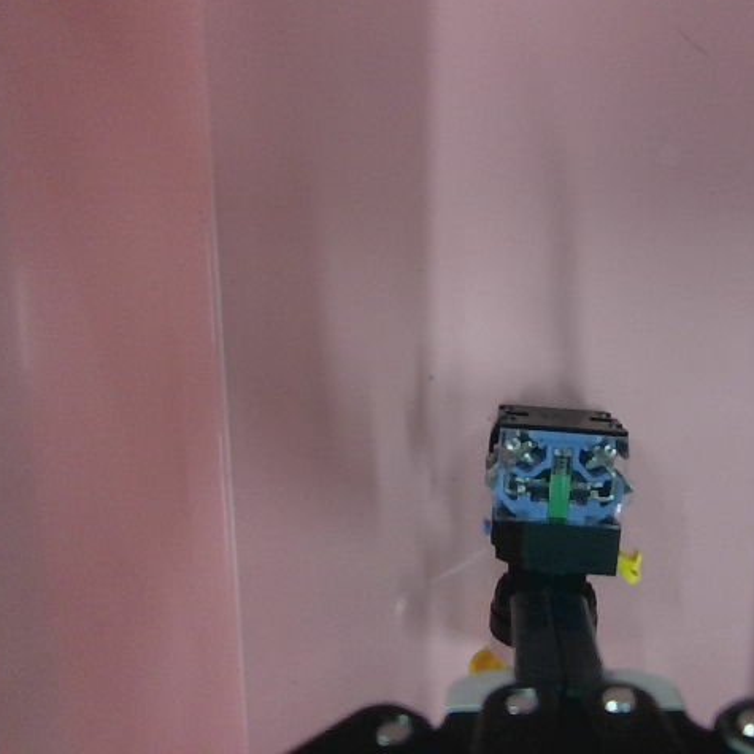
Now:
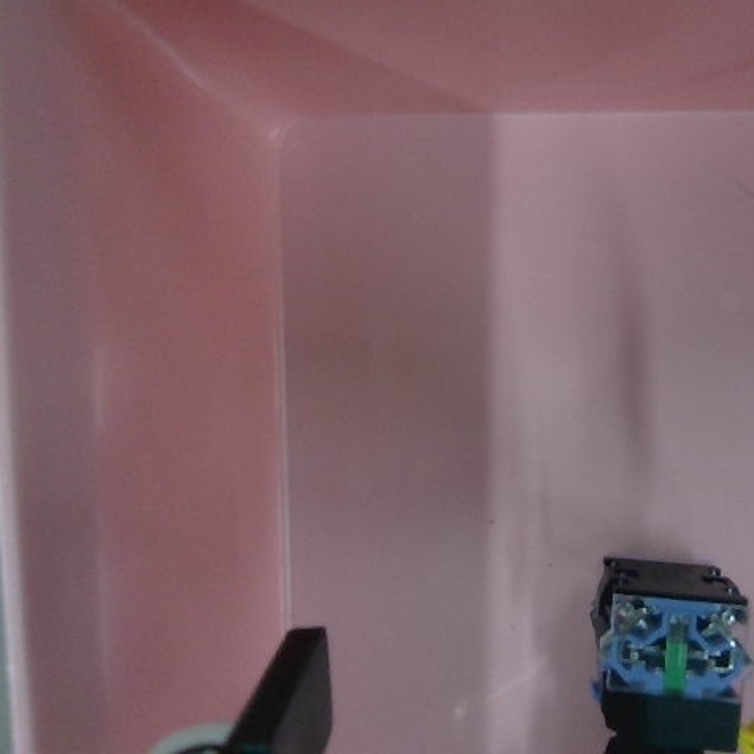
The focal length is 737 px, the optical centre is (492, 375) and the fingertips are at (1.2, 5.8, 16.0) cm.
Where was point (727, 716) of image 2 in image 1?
[608, 542]
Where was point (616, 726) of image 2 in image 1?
[505, 556]
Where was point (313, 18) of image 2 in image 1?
out of view
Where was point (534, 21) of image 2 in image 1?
out of view
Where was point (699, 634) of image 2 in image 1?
[582, 466]
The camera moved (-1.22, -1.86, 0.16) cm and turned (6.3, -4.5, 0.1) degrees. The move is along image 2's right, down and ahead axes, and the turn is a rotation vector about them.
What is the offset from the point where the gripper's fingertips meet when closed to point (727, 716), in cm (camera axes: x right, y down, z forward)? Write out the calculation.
Match in image 1: (608, 542)
Lens distortion: small
Corrected for the turn = (608, 542) rotated by (-6.3, 4.5, -0.1) degrees = (673, 633)
Parallax in y = 633 - 716 = -83 px
Pixels from centre = 633 - 375 = 258 px
Depth = (focal length × move down - pixels from centre × move ahead) / parallax = (737 × (-1.86) - 258 × 0.16) / (-83) = (-1370.82 - 41.28) / (-83) = -1412.1 / (-83) = 17.0 cm
Right of the camera = (x - centre x) × depth / focal length = (727 - 492) × 17.0 / 737 = 5.4 cm
Down from the camera = (y - centre y) × depth / focal length = (716 - 375) × 17.0 / 737 = 7.9 cm
From the fingertips = (right, down, depth) - fingertips = (5.4, 7.9, 17.0) - (1.2, 5.8, 16.0) = (4.2, 2.1, 1.0) cm
Between the fingers? no
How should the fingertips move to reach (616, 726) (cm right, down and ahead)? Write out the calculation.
Match in image 1: (505, 556)
Lens distortion: small
Corrected for the turn = (505, 556) rotated by (-6.3, 4.5, -0.1) degrees = (565, 646)
Parallax in y = 646 - 726 = -80 px
Pixels from centre = 646 - 375 = 271 px
Depth = (focal length × move down - pixels from centre × move ahead) / parallax = (737 × (-1.86) - 271 × 0.16) / (-80) = (-1370.82 - 43.36) / (-80) = -1414.18 / (-80) = 17.7 cm
Right of the camera = (x - centre x) × depth / focal length = (616 - 492) × 17.7 / 737 = 3.0 cm
Down from the camera = (y - centre y) × depth / focal length = (726 - 375) × 17.7 / 737 = 8.4 cm
From the fingertips = (right, down, depth) - fingertips = (3.0, 8.4, 17.7) - (1.2, 5.8, 16.0) = (1.8, 2.6, 1.7) cm
Between the fingers? no
